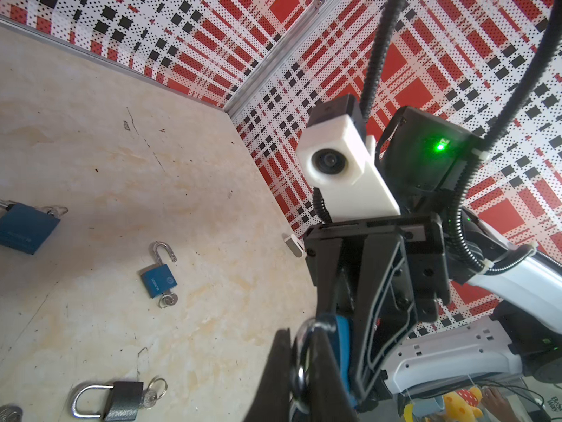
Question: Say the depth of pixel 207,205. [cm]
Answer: About 51.9cm

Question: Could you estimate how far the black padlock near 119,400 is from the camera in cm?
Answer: About 25.8cm

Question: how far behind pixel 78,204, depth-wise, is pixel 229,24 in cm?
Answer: About 28.7cm

